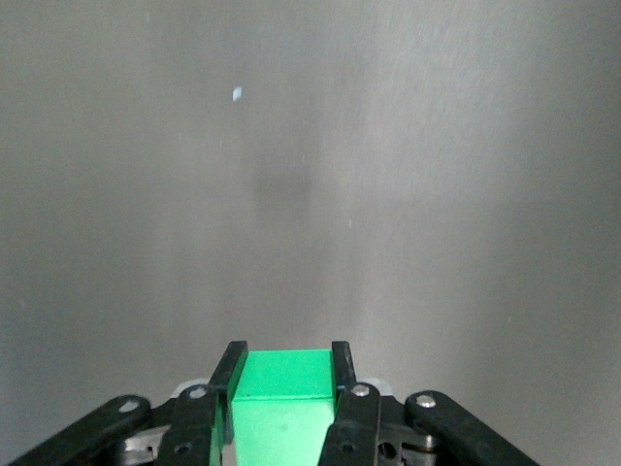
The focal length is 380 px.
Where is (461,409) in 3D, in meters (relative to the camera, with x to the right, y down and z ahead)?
(0.042, 0.049, 0.106)

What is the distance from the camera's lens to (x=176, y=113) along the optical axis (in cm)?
24.7

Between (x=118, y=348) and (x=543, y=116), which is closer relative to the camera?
(x=543, y=116)

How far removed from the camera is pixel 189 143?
250 mm

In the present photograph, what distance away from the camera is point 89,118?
250 millimetres

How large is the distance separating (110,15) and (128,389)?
265 mm

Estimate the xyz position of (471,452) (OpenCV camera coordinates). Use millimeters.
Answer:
(37, 51, 88)

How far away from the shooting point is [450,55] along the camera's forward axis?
232 mm

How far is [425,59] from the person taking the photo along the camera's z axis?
0.766 feet

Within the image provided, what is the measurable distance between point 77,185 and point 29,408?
18.5cm

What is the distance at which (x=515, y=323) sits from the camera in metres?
0.264

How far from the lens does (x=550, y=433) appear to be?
280 millimetres

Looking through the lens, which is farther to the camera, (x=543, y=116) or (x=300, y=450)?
(x=543, y=116)

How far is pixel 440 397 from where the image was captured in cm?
11.0

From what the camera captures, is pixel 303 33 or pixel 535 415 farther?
pixel 535 415

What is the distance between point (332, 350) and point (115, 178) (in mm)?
198

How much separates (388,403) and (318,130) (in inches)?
6.98
